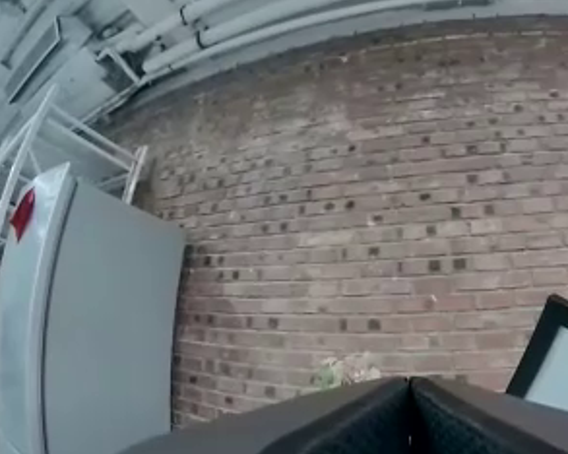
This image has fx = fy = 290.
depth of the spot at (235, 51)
Around 1.82 meters.
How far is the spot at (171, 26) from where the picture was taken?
Around 1.56 meters.
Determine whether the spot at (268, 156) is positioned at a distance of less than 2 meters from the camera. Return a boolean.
True
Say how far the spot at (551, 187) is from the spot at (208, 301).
Around 1.41 meters.
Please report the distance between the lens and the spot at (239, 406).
Around 1.06 meters.
